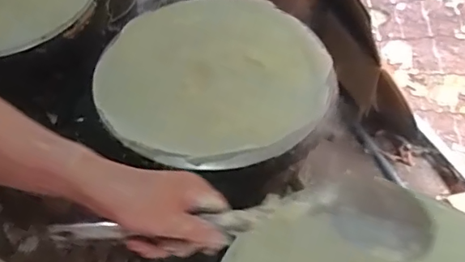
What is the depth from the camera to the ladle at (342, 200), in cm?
45.5
